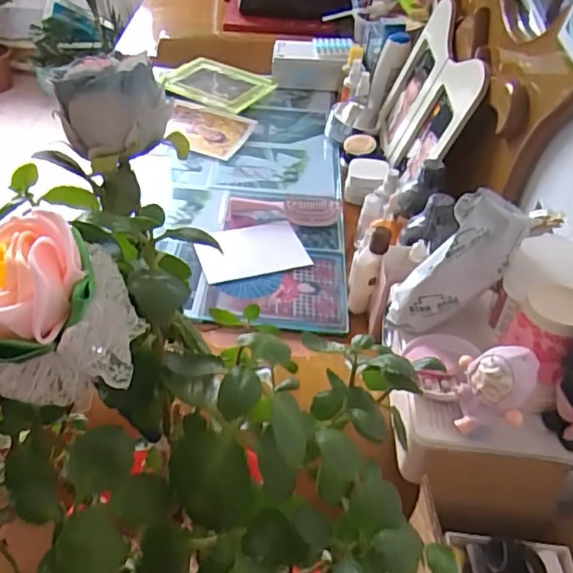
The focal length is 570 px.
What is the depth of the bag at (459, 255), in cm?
51.8
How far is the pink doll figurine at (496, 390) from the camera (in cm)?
45.3
